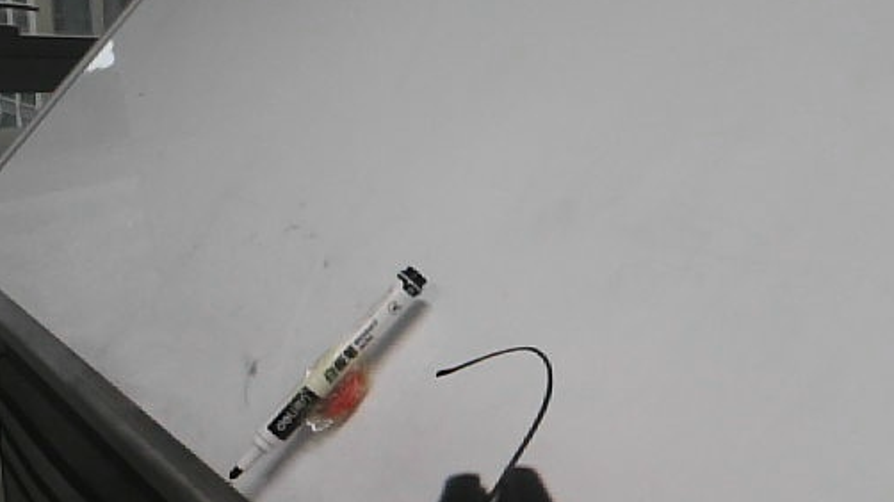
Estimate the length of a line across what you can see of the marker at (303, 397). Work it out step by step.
Physical span ≈ 13.9 cm
Endpoints: (230, 477), (419, 272)
Span in pixels = √((419 - 230)² + (477 - 272)²) = 279 px
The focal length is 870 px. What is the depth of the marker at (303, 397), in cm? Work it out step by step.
Depth = focal length × physical span / span in pixels = 870 × 13.9 / 279 = 43.3 cm
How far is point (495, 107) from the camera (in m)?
0.505
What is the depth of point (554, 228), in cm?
43.3
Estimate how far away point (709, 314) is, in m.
0.361
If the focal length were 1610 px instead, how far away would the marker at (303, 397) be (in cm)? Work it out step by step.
Depth = focal length × physical span / span in pixels = 1610 × 13.9 / 279 = 80.2 cm
